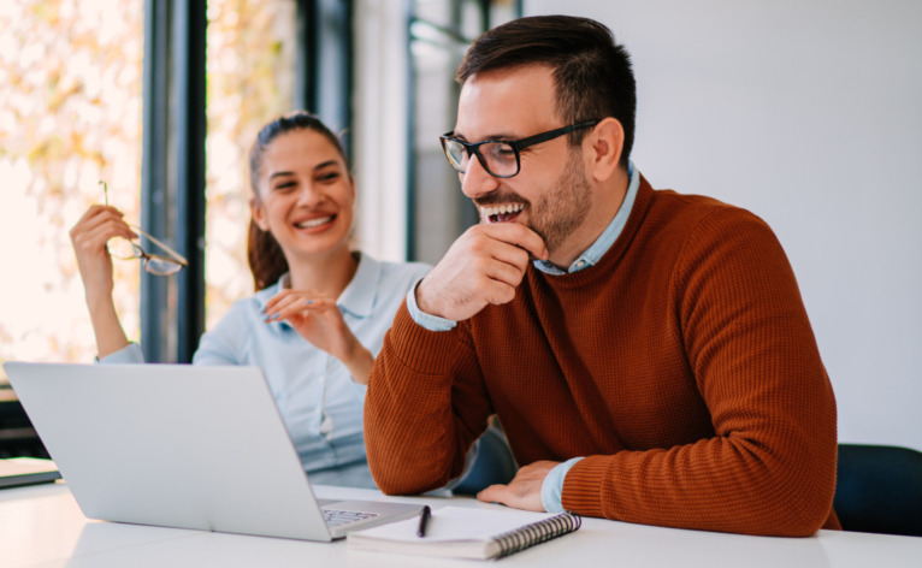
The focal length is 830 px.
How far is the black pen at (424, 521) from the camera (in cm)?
96.5
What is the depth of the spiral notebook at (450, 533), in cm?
92.4
